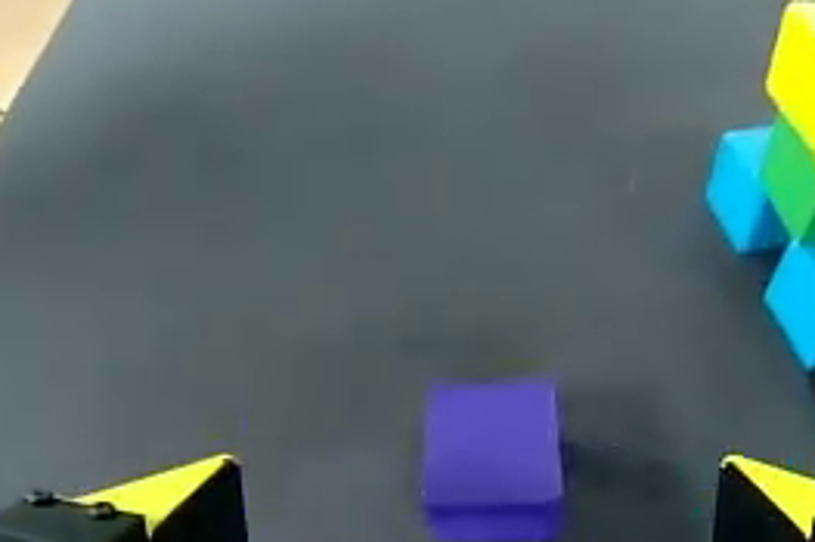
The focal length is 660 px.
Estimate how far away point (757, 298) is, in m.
0.200
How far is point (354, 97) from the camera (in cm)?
27.5
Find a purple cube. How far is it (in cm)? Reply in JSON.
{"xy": [488, 459], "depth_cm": 13.5}
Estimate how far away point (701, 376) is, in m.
0.182
